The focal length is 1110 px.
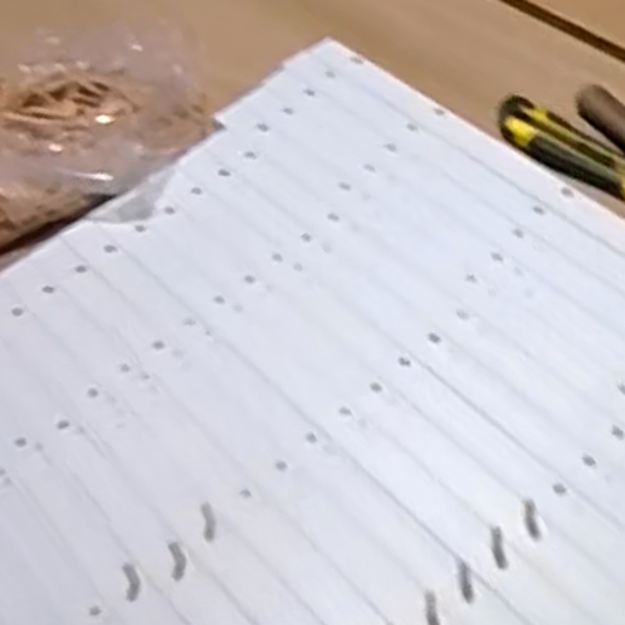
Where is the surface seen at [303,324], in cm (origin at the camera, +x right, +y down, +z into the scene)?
(-0.6, 0.8, 74.2)

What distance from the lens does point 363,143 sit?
2.732 ft

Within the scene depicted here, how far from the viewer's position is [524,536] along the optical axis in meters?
0.61

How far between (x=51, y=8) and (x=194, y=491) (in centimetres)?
70.0

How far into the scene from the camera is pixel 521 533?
1.999 feet

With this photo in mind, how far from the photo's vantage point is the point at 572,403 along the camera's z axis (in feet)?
2.16

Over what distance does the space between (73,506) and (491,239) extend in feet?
1.04

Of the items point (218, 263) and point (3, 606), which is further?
point (218, 263)

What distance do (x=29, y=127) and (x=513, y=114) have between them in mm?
399

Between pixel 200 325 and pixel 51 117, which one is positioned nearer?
pixel 200 325

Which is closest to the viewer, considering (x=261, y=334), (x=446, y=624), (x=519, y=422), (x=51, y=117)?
(x=446, y=624)

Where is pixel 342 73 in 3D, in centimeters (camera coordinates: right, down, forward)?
(2.4, -19.1, 88.0)

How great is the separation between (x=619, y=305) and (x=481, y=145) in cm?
18.9

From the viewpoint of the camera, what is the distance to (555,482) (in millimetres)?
629

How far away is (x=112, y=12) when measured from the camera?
1188 mm

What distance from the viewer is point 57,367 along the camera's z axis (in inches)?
28.96

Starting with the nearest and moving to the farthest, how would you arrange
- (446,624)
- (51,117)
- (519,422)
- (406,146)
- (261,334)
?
(446,624) → (519,422) → (261,334) → (406,146) → (51,117)

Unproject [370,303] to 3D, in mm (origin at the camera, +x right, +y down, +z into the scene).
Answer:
(39, -6, 739)

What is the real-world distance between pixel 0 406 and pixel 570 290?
0.37 metres

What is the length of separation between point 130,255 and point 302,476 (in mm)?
224

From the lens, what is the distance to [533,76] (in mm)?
1026

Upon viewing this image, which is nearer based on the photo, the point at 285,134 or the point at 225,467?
the point at 225,467

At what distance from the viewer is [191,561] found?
635 millimetres
